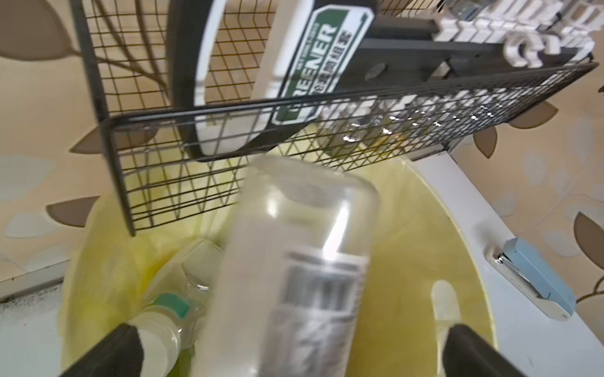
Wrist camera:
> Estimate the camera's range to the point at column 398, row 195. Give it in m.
0.286m
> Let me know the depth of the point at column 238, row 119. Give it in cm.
15.4cm
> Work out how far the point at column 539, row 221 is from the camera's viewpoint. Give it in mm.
688mm
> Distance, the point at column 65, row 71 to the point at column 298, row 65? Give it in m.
0.215m
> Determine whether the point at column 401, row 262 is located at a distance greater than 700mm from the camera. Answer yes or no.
no
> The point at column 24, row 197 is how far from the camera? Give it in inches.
12.6in
